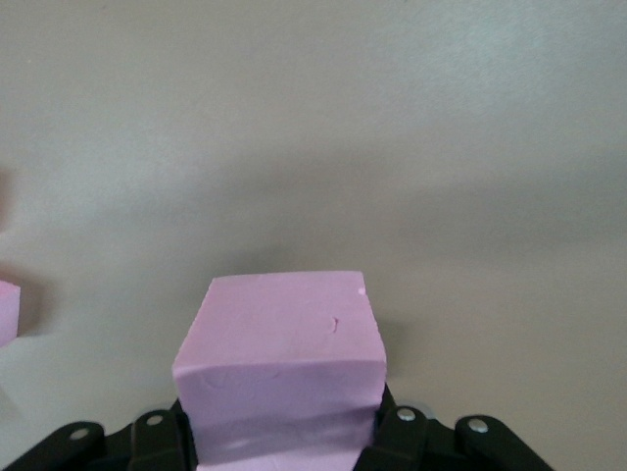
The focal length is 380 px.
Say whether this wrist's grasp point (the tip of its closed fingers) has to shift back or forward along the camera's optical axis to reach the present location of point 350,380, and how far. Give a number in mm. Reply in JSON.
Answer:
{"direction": "back", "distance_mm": 57}

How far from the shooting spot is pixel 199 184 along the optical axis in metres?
0.31

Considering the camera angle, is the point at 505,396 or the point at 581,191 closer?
the point at 581,191

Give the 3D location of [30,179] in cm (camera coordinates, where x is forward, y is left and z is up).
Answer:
(32.8, 24.9, 5.1)

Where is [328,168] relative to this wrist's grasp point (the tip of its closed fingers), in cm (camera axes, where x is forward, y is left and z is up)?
(12.7, -2.0, 11.2)

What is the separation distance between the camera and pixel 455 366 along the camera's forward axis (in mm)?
329

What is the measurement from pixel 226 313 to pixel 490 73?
23.9cm

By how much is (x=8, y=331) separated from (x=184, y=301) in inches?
7.35

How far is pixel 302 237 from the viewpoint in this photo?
31.1 cm

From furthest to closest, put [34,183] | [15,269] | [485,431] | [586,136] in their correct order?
[15,269], [34,183], [586,136], [485,431]

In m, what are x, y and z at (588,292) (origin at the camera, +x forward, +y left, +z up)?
(0.293, -0.213, -0.044)

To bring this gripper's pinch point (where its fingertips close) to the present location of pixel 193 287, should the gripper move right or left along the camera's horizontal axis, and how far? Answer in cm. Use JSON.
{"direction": "left", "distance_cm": 9.9}

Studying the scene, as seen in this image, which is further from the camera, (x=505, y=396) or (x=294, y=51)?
(x=505, y=396)

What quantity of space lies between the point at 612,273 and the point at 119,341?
1.424 feet

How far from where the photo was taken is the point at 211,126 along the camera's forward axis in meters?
0.29

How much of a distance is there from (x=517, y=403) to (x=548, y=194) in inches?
7.36

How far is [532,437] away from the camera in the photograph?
0.34 meters

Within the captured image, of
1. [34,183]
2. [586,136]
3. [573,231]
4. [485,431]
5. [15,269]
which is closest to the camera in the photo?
[485,431]

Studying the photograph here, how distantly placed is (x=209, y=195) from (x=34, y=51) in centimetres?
17.3

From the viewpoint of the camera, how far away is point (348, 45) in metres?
0.26

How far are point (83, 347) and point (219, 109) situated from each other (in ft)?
0.91

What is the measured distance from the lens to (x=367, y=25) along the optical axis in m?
0.26

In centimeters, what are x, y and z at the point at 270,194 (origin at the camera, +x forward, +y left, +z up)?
(30.3, 3.6, 3.4)

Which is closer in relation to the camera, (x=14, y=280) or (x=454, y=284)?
(x=454, y=284)

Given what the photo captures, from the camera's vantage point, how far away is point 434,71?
0.855 feet

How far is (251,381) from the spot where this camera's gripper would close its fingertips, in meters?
0.06

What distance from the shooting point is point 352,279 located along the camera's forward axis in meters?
0.15
